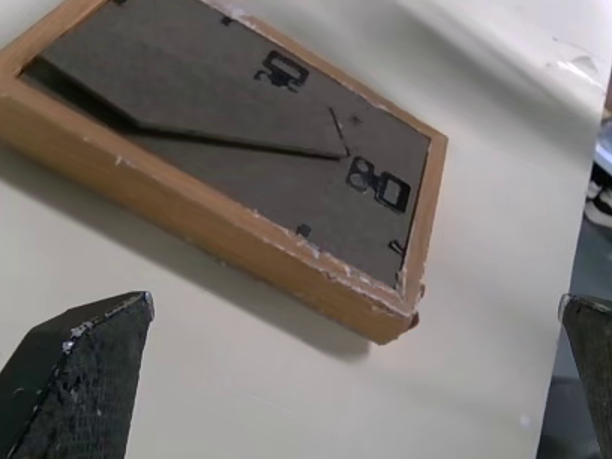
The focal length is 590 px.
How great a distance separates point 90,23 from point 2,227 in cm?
8.3

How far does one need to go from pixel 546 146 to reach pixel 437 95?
85 millimetres

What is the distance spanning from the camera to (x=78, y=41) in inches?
8.13

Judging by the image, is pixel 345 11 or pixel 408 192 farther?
pixel 345 11

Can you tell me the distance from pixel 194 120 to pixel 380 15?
21.7 cm

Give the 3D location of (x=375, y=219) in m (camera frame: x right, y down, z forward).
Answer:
(0.026, -0.003, 0.226)

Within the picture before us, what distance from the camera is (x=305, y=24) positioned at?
0.336m

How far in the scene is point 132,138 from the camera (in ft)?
0.634

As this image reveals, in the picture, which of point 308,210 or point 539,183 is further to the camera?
point 539,183

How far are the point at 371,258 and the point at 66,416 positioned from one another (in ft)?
0.506

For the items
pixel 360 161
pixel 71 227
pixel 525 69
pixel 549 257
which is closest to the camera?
pixel 71 227

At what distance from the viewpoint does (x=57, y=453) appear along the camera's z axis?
0.210ft

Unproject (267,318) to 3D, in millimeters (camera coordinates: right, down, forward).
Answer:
(-14, 32, 208)

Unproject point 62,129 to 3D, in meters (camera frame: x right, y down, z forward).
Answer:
(-0.075, -0.031, 0.183)

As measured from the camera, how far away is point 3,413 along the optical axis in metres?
0.061

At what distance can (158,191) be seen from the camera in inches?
7.49

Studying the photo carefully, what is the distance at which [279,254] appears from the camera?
0.197 m

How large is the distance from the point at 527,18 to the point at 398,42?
192mm

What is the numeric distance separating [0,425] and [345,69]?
294mm

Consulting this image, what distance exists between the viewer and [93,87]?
193mm

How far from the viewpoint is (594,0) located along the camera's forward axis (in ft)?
2.060

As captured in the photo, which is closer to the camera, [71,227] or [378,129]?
[71,227]

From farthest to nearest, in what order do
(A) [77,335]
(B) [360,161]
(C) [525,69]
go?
1. (C) [525,69]
2. (B) [360,161]
3. (A) [77,335]
